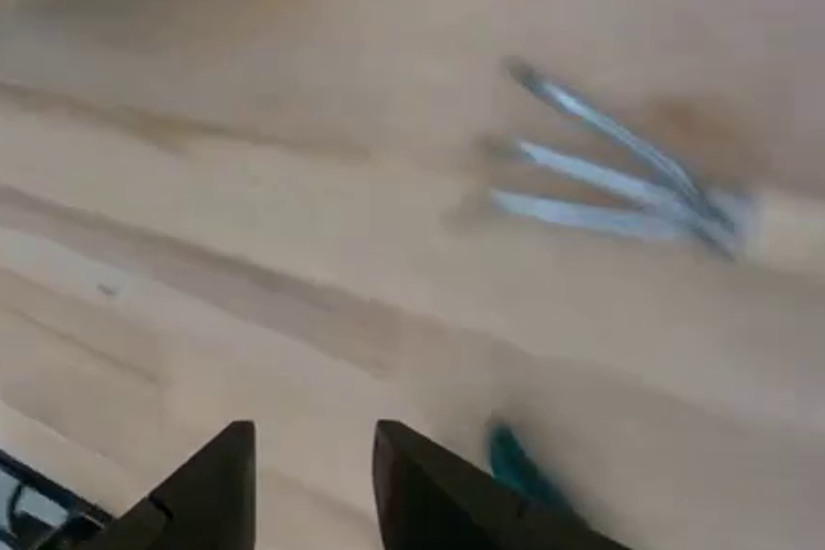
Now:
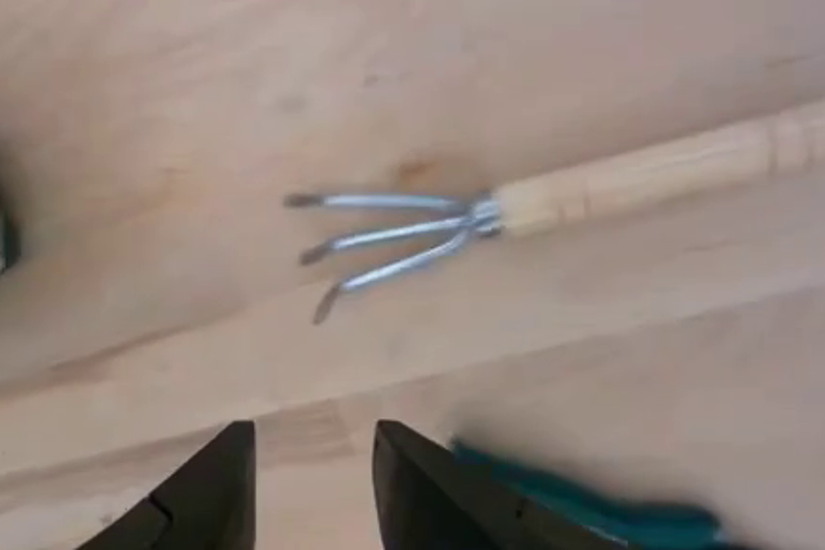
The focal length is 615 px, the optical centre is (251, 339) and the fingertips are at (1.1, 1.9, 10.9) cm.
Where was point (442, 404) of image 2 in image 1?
[502, 376]
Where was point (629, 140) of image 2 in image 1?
out of view
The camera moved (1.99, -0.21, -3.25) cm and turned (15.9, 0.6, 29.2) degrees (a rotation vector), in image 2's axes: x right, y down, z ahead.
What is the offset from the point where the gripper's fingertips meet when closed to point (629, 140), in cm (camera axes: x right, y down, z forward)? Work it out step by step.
Match in image 1: out of view, so can't triangulate
Depth ≈ 17.9 cm
Right of the camera = (x − centre x) × depth ÷ focal length = (629 − 251) × 17.9 ÷ 615 = 11.0 cm
Down from the camera = (y − centre y) × depth ÷ focal length = (140 − 339) × 17.9 ÷ 615 = -5.8 cm
From the fingertips = (right, down, depth) − fingertips = (11.0, -5.8, 17.9) − (1.1, 1.9, 10.9) = (9.9, -7.7, 7.0) cm
Between the fingers? no
